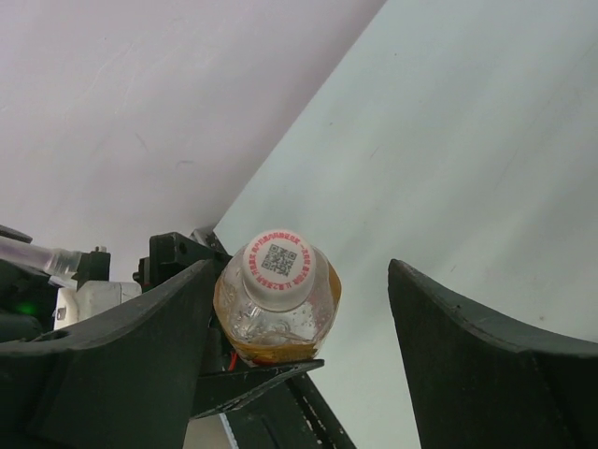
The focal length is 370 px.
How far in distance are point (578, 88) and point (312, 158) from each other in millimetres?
408

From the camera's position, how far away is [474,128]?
500mm

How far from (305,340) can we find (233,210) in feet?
2.03

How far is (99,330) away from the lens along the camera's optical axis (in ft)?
0.26

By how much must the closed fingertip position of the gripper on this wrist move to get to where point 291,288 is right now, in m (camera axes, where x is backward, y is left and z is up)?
(-0.009, 0.004, -0.010)

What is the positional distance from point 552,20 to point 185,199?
708 mm

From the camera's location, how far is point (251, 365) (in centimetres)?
25.4

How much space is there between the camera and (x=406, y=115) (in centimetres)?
58.7

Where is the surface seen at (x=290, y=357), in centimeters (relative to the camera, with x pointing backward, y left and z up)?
(-24.0, 0.9, -8.6)

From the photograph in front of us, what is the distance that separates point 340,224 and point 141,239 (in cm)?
46.6

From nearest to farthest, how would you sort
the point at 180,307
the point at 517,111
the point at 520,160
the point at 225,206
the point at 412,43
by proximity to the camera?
1. the point at 180,307
2. the point at 520,160
3. the point at 517,111
4. the point at 412,43
5. the point at 225,206

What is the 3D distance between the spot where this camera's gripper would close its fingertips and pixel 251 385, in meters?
0.14

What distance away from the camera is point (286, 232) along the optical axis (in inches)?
6.40

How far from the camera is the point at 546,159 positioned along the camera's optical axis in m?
0.42

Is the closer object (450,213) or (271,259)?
(271,259)

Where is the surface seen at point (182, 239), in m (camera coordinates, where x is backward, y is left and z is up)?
(-0.247, 0.082, -0.009)

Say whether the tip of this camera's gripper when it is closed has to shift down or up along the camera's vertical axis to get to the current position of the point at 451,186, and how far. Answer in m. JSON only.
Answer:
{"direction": "up", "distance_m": 0.071}

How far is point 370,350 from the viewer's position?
18.38 inches

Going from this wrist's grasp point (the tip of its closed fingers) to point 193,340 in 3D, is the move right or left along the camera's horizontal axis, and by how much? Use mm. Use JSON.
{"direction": "left", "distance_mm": 35}

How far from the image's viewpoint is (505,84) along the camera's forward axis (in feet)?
1.63

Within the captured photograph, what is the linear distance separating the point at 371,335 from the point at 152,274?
0.32 metres

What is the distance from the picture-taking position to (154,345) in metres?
0.09

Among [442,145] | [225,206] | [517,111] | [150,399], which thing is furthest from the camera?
[225,206]

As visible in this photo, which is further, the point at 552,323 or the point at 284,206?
the point at 284,206

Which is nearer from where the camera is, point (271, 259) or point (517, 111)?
point (271, 259)

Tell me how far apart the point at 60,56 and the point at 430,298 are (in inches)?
27.48

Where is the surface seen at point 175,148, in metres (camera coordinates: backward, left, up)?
(-0.734, 0.258, 0.159)
